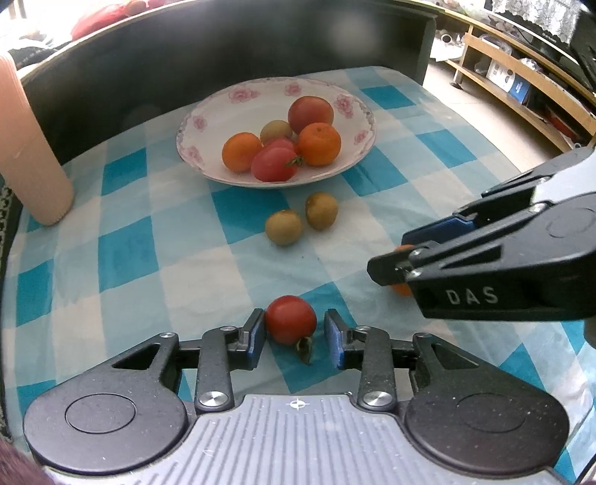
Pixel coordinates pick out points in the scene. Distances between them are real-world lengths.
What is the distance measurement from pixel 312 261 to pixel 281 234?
2.9cm

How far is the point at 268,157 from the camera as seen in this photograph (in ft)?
0.603

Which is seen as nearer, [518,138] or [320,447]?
[320,447]

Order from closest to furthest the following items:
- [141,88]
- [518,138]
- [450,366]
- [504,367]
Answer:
[450,366], [504,367], [141,88], [518,138]

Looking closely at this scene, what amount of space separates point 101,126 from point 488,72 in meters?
1.464

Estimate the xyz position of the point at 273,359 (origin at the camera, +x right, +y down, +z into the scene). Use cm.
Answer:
(-1.4, 6.3, 15.7)

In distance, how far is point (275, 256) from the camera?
0.639ft

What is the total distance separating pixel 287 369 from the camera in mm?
154

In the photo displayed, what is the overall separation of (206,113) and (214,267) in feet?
0.565

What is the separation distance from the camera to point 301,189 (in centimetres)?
22.9

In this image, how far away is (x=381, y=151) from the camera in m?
0.256

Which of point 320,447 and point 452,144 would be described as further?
point 452,144

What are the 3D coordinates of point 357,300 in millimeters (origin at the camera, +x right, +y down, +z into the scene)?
(39, 32, 177)

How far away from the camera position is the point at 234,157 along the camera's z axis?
21.1 cm

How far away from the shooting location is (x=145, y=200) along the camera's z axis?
0.224 meters

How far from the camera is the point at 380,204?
0.723 ft

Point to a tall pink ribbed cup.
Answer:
(30, 149)

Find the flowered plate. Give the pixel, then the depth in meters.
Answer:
(209, 112), 0.257 meters

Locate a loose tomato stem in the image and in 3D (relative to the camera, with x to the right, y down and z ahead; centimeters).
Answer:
[304,347], at (0.4, 5.3, 15.1)

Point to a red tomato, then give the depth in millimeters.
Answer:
[291, 319], 145 millimeters

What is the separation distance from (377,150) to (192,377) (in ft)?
0.828
